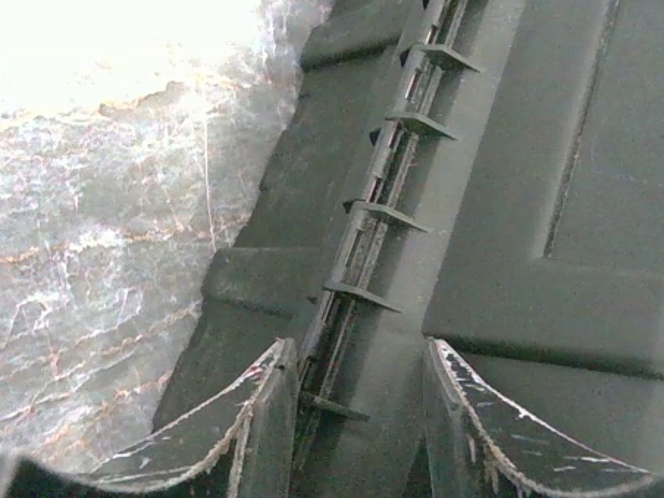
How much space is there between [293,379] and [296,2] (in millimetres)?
210

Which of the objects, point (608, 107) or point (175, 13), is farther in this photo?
point (175, 13)

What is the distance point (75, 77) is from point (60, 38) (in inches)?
0.51

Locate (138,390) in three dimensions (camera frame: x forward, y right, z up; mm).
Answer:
(234, -78, -57)

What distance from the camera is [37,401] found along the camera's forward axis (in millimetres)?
208

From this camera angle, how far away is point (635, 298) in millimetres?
133

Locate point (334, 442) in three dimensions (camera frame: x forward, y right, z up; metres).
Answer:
(0.159, 0.001, -0.055)

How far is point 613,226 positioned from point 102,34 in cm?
18.9

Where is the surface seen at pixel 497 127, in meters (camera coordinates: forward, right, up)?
(0.181, 0.052, 0.038)

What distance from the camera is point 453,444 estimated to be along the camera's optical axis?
94mm

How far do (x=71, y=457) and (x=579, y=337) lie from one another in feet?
0.61

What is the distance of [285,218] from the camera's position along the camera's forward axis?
0.24 m

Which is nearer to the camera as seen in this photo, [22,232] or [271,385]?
[271,385]

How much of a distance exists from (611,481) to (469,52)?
0.17m

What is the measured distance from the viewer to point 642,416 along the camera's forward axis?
0.12m

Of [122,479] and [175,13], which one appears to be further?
[175,13]

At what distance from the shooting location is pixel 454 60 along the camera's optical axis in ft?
0.61

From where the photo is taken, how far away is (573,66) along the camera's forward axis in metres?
0.17

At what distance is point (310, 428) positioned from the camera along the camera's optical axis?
16.2 cm

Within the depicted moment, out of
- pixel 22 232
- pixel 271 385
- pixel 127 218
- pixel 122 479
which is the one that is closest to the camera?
pixel 122 479

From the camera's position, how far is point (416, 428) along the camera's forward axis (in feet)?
0.51

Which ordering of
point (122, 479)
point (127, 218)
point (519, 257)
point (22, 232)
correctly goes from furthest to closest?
point (127, 218)
point (22, 232)
point (519, 257)
point (122, 479)

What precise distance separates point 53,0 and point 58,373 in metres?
0.13
